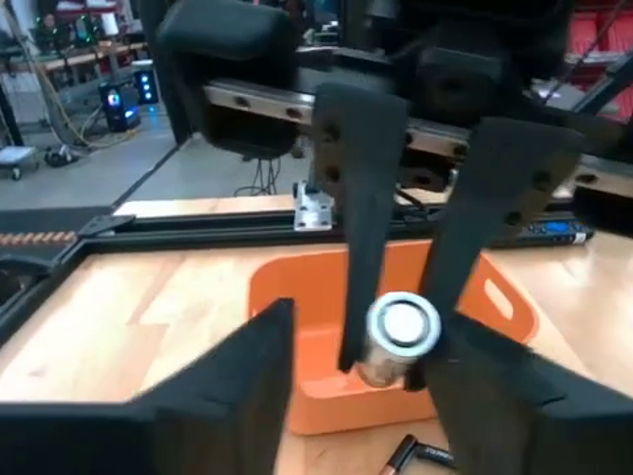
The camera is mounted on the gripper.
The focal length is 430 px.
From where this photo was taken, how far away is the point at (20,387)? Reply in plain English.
From the lens, the point at (20,387) is about 14.4 in away.
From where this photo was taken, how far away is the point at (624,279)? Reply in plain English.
From the lens, the point at (624,279) is about 17.6 in away.
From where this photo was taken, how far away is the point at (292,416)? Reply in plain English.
From the lens, the point at (292,416) is about 11.6 in away.
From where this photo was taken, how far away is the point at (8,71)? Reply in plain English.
From the lens, the point at (8,71) is about 146.4 in away.
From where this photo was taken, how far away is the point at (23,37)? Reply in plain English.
From the lens, the point at (23,37) is about 140.1 in away.
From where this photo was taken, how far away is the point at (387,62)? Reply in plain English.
From the lens, the point at (387,62) is about 5.2 in away.
